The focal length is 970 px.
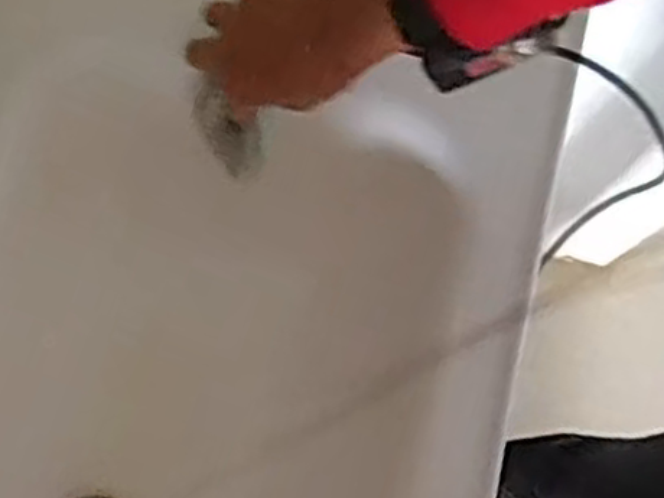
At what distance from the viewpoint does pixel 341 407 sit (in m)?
0.729

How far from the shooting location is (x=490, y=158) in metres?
0.676

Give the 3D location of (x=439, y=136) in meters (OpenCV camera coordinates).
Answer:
(0.073, -0.077, 0.670)

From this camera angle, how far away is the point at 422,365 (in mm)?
728

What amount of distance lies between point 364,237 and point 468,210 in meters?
0.078

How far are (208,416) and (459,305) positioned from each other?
0.204 m

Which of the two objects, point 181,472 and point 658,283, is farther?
point 658,283

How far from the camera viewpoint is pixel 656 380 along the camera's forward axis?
1.536 meters

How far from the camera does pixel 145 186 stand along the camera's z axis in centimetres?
70.6

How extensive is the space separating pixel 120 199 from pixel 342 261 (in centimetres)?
17.2

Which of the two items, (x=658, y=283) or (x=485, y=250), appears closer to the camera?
(x=485, y=250)

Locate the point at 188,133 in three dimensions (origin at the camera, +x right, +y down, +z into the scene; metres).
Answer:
(-0.105, -0.084, 0.699)

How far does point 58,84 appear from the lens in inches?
26.62

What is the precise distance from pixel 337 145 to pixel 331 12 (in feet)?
0.563

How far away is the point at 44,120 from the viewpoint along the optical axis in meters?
0.680

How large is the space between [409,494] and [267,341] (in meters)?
0.153

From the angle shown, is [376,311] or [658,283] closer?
[376,311]

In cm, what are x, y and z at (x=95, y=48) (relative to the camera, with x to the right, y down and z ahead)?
(-16.6, -14.2, 67.3)

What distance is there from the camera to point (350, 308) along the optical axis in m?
0.729

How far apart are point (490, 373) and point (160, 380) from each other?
0.244 m

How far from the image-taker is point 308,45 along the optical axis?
0.537 meters
